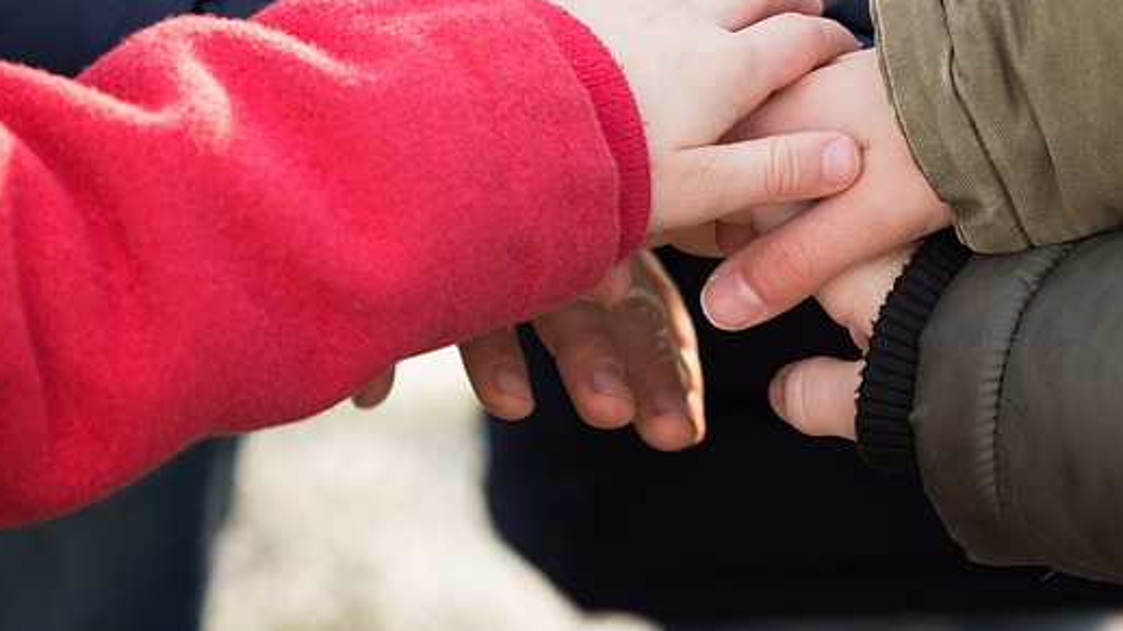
[request] Need depth of the ribbed knit cuff @ [900, 356] from the camera. A rough figure will do.
[reply] 893 mm.
